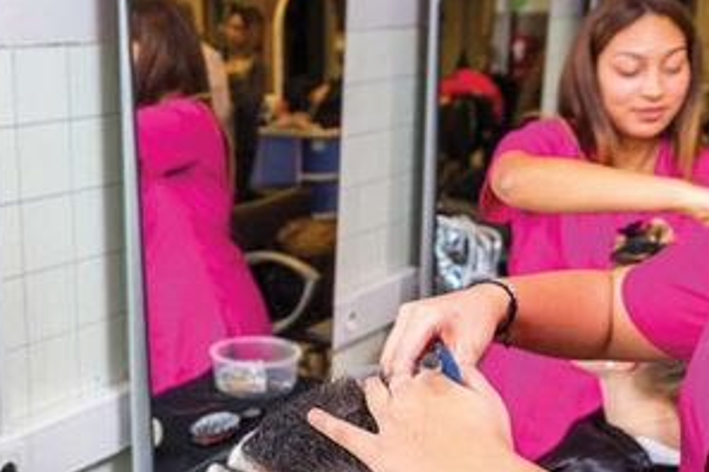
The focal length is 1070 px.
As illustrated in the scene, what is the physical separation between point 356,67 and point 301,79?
185mm

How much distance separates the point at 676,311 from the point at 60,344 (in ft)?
3.30

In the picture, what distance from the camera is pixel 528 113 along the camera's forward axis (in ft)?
9.95

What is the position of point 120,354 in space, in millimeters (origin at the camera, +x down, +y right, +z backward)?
(207, -408, -1872)

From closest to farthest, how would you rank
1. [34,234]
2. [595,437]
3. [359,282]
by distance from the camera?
1. [34,234]
2. [595,437]
3. [359,282]

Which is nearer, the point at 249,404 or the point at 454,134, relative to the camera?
the point at 249,404

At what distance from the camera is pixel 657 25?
2.14 metres

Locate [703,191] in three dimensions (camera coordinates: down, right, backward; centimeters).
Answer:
(-7, 58, -178)

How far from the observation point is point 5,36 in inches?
61.5

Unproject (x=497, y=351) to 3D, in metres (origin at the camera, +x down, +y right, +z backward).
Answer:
(0.23, 0.29, -2.15)

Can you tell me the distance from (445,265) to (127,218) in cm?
107

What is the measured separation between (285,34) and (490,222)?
0.74 m

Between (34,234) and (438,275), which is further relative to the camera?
(438,275)

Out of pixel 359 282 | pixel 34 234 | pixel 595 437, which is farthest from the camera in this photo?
pixel 359 282

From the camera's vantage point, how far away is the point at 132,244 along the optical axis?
1784 millimetres

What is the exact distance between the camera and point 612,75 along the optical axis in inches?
85.1

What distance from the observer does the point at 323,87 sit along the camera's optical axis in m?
2.25

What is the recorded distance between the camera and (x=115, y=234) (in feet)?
5.95

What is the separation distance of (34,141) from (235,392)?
2.27 ft

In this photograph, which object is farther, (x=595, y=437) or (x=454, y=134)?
(x=454, y=134)

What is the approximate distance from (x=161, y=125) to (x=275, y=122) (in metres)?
0.40

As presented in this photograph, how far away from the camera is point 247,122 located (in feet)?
6.94

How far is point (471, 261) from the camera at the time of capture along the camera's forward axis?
2.64 meters
